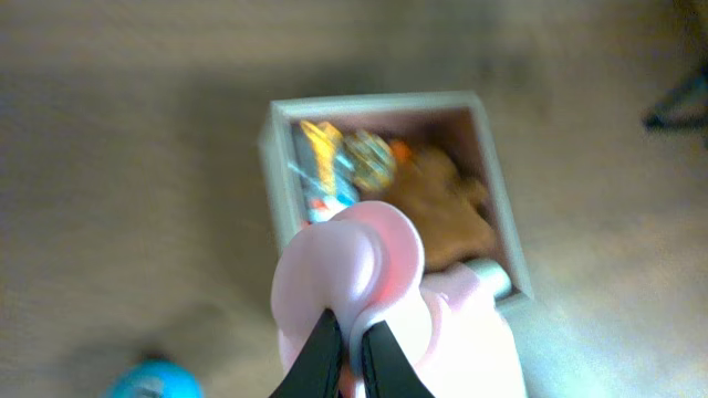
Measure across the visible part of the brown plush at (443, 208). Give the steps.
Physical span ≈ 10.5 cm
Opposite edges: (412, 158), (472, 255)
Span in pixels = sqrt((472 - 412)^2 + (255 - 158)^2) = 114 px
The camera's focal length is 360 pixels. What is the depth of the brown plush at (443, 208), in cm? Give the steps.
Depth = focal length * physical span / span in pixels = 360 * 10.5 / 114 = 33.2 cm
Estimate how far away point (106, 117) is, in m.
0.31
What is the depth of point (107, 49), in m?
0.32
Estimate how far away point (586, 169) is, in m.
0.51
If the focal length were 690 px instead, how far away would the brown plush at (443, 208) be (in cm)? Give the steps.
Depth = focal length * physical span / span in pixels = 690 * 10.5 / 114 = 63.6 cm
